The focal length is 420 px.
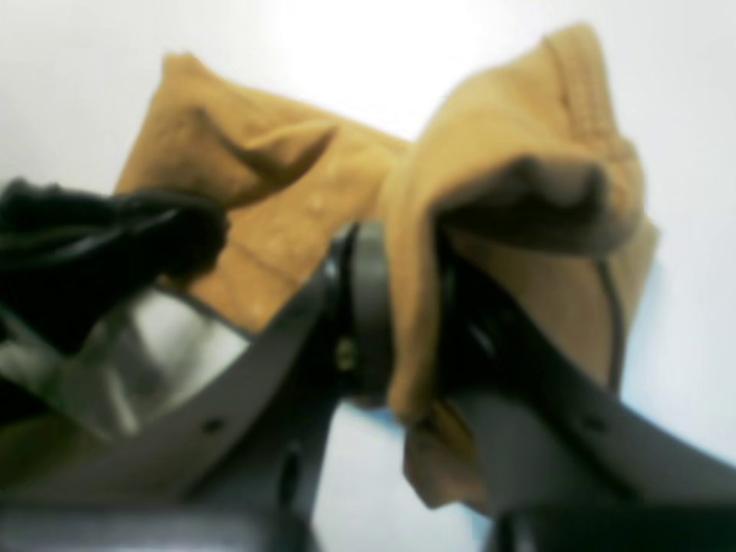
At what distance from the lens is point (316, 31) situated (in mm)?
236

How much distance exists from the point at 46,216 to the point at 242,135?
0.329 ft

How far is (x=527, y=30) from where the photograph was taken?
0.700 feet

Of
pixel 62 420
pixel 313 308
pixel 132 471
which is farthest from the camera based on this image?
pixel 62 420

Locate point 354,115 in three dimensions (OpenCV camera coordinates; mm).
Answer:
(-7, -88, 232)

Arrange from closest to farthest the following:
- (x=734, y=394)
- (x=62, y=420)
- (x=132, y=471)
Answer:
(x=132, y=471) → (x=734, y=394) → (x=62, y=420)

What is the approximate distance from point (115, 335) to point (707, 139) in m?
0.341

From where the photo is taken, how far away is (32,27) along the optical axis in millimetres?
283

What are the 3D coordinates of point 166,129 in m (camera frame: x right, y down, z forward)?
(-0.111, -0.081, 0.243)

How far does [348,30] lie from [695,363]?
250 mm

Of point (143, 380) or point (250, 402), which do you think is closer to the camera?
point (250, 402)

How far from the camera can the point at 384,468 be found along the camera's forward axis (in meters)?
0.227

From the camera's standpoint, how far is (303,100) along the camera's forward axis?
0.240 meters

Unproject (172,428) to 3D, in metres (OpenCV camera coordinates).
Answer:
(-0.026, 0.020, 0.058)

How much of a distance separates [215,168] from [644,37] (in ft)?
0.769

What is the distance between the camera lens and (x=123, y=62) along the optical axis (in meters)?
0.267

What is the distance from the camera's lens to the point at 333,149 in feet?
0.734

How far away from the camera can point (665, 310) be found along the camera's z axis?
7.78 inches

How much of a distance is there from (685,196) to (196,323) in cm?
27.3

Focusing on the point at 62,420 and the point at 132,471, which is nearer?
the point at 132,471

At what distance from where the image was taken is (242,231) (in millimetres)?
241

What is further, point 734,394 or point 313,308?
point 734,394

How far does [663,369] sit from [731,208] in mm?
85
